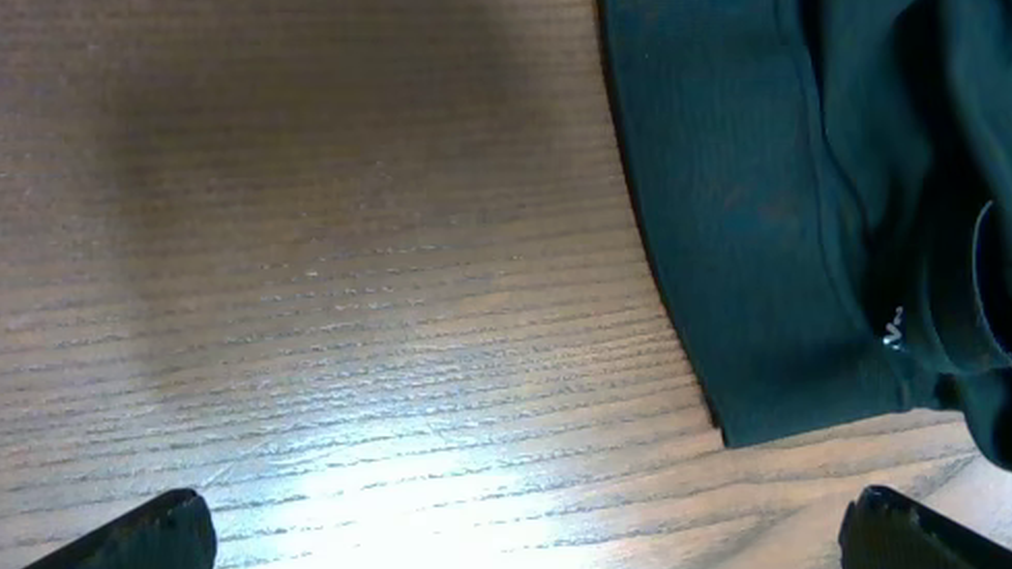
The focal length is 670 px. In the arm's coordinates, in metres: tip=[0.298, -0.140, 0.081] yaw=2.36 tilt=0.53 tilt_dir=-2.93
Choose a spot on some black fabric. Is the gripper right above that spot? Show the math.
Black fabric: at (901, 98)
Spot straight below the gripper: (422, 403)
Error right in the picture ≈ 0.146 m
Error up in the picture ≈ 0.093 m
Picture right, in the arm's axes = (cos(yaw), sin(yaw)) = (cos(2.36), sin(2.36)) = (-0.710, 0.704)
Picture up, in the arm's axes = (-sin(yaw), cos(yaw)) = (-0.704, -0.710)
Move = error right * picture right + error up * picture up = 0.146 * (-0.710, 0.704) + 0.093 * (-0.704, -0.710) = (-0.169, 0.037) m
New position = tip + move = (0.298, -0.140) + (-0.169, 0.037) = (0.129, -0.103) m
Distance to move = sqrt((-0.169)^2 + 0.037^2) = 0.173 m
Lined up (within 0.02 m)? 0.173 >= 0.02, so no
